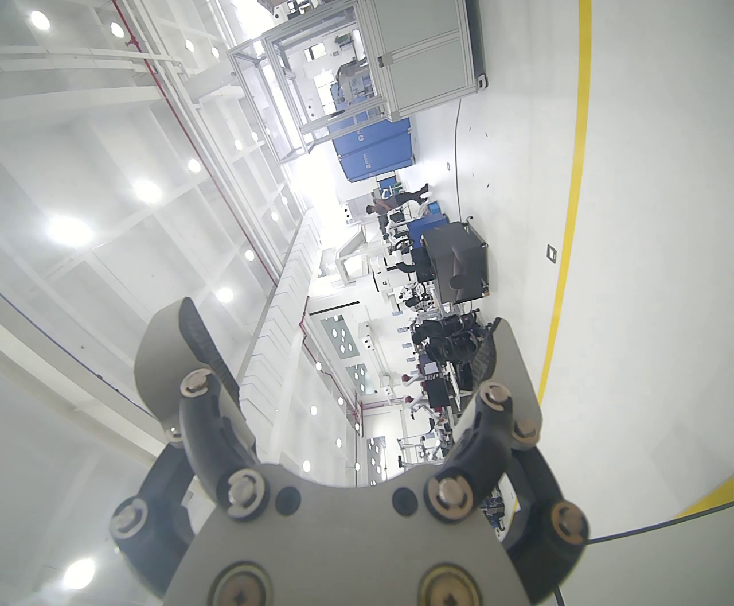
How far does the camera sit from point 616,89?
0.885m

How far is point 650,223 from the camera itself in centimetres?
90.0

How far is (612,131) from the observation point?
38.01 inches

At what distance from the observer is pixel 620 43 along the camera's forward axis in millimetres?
809

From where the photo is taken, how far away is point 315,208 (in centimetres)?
751.8

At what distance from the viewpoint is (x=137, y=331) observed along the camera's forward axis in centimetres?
383.7

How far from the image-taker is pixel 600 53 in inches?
35.29

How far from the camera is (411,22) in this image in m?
1.722
